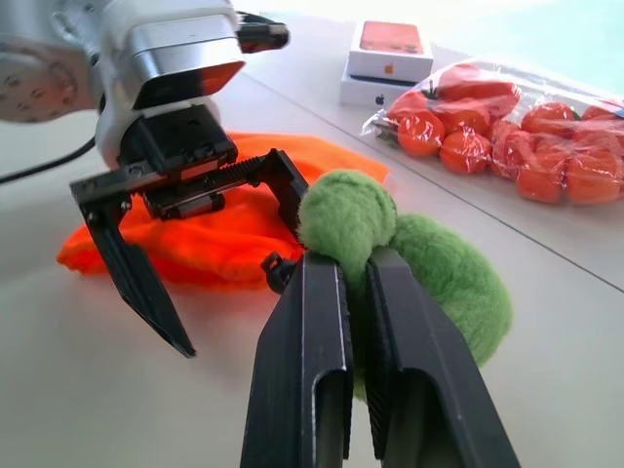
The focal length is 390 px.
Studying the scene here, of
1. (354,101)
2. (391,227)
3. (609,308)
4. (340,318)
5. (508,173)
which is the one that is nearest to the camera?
(340,318)

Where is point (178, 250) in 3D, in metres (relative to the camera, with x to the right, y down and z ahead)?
(-0.064, 0.009, 0.190)

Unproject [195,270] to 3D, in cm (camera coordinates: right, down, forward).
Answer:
(-6.1, 2.1, 20.8)

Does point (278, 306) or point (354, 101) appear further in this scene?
point (354, 101)

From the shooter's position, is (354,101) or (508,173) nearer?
(508,173)

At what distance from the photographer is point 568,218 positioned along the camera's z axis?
28.8 cm

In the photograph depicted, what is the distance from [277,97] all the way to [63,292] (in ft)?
1.06

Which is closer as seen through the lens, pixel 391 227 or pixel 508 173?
pixel 391 227

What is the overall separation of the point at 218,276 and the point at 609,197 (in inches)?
11.33

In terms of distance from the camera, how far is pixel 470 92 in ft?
1.16

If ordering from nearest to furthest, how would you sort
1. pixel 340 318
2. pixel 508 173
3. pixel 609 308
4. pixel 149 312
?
1. pixel 340 318
2. pixel 149 312
3. pixel 609 308
4. pixel 508 173

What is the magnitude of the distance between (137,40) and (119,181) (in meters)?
0.06

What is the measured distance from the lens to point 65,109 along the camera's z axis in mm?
211

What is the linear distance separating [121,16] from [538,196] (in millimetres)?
302

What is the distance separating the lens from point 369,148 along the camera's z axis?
36.4 cm

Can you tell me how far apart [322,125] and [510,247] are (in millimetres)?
221

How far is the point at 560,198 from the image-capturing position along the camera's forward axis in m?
0.30

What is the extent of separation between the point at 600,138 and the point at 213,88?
0.28 metres

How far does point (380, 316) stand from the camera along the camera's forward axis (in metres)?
0.07

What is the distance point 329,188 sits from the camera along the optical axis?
3.42 inches

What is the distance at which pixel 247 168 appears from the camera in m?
0.21

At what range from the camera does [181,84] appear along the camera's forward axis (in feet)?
0.48

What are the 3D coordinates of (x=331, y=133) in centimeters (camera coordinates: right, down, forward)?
(2.3, -9.9, 38.6)
